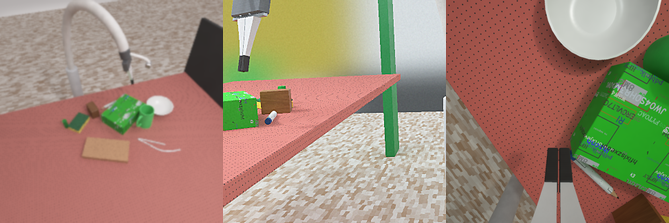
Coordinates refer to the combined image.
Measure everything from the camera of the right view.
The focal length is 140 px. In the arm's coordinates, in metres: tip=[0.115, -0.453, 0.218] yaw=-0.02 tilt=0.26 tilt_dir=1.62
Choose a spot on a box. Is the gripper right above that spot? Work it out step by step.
Box: pixel (628, 129)
Spot straight below the gripper: (559, 116)
Gap right in the picture ≈ 0.093 m
Gap up in the picture ≈ 0.002 m
Picture right, in the arm's axes = (cos(yaw), sin(yaw)) = (cos(-0.02), sin(-0.02)) = (1.000, -0.020)
Picture up, in the arm's axes = (-sin(yaw), cos(yaw)) = (0.020, 1.000)
Move = gap right × picture right + gap up × picture up = 0.093 × (1.000, -0.020) + 0.002 × (0.020, 1.000) = (0.093, 0.000) m
New position = tip + move = (0.115, -0.453) + (0.093, 0.000) = (0.208, -0.453) m
Length of the move = √(0.093² + 0.000²) = 0.093 m
Lined up (within 0.02 m)? 0.093 ≥ 0.02, so no
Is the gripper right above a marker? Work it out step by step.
Marker: pixel (594, 176)
Spot straight below the gripper: (559, 116)
Gap right in the picture ≈ 0.067 m
Gap up in the picture ≈ -0.111 m
Picture right, in the arm's axes = (cos(yaw), sin(yaw)) = (cos(-0.02), sin(-0.02)) = (1.000, -0.020)
Picture up, in the arm's axes = (-sin(yaw), cos(yaw)) = (0.020, 1.000)
Move = gap right × picture right + gap up × picture up = 0.067 × (1.000, -0.020) + (-0.111) × (0.020, 1.000) = (0.065, -0.112) m
New position = tip + move = (0.115, -0.453) + (0.065, -0.112) = (0.180, -0.565) m
Length of the move = √(0.065² + (-0.112)²) = 0.129 m
Lined up (within 0.02 m)? 0.129 ≥ 0.02, so no
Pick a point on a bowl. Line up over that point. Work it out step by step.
Bowl: pixel (601, 25)
Spot straight below the gripper: (559, 116)
Gap right in the picture ≈ 0.062 m
Gap up in the picture ≈ 0.147 m
Picture right, in the arm's axes = (cos(yaw), sin(yaw)) = (cos(-0.02), sin(-0.02)) = (1.000, -0.020)
Picture up, in the arm's axes = (-sin(yaw), cos(yaw)) = (0.020, 1.000)
Move = gap right × picture right + gap up × picture up = 0.062 × (1.000, -0.020) + 0.147 × (0.020, 1.000) = (0.065, 0.146) m
New position = tip + move = (0.115, -0.453) + (0.065, 0.146) = (0.180, -0.307) m
Length of the move = √(0.065² + 0.146²) = 0.160 m
Already lined up (within 0.02 m)? 0.160 ≥ 0.02, so no
